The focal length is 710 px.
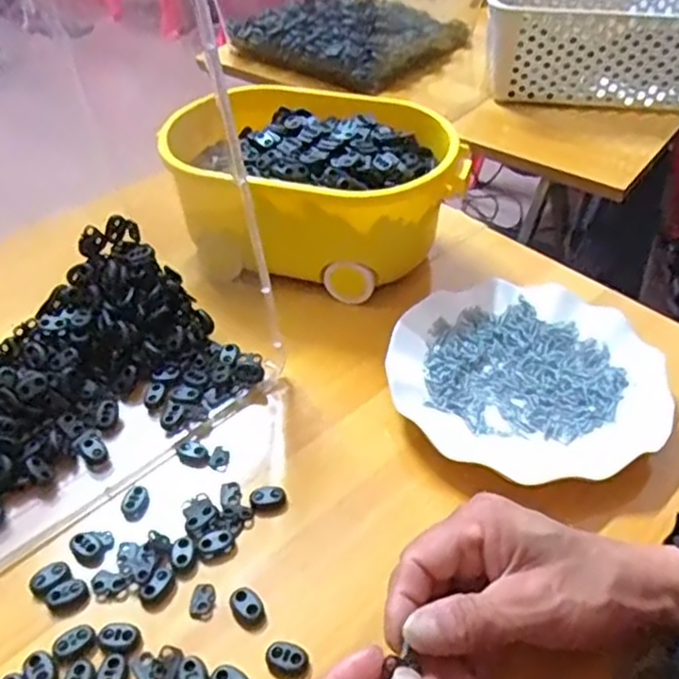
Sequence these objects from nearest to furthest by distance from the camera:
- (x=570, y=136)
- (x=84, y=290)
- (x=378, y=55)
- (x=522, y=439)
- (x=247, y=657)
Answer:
(x=247, y=657)
(x=522, y=439)
(x=84, y=290)
(x=570, y=136)
(x=378, y=55)

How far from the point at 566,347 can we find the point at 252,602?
0.285 metres

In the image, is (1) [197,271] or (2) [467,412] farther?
(1) [197,271]

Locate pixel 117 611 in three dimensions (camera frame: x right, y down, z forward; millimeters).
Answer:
(-120, 147, 385)

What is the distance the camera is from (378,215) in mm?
520

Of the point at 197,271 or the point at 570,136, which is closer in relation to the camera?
the point at 197,271

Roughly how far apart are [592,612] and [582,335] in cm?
25.3

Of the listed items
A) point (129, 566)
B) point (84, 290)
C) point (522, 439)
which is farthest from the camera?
point (84, 290)

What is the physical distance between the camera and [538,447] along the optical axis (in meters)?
0.459

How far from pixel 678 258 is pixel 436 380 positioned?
1.129m

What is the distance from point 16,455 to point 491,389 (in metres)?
0.315

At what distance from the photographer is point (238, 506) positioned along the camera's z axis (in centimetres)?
43.2

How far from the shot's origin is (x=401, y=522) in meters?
0.423

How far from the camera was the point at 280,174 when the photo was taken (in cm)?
53.5

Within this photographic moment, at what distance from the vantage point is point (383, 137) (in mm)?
582

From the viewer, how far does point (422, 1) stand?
1.220 m

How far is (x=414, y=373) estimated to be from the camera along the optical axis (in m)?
0.494

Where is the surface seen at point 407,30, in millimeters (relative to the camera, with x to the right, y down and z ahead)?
(90, -405, 936)

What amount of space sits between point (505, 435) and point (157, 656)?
24.7 centimetres

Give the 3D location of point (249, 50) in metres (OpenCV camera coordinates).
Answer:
(-0.120, -0.385, 0.950)

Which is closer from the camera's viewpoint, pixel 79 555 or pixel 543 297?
pixel 79 555

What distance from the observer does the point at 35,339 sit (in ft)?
1.647

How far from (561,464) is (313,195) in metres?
0.247
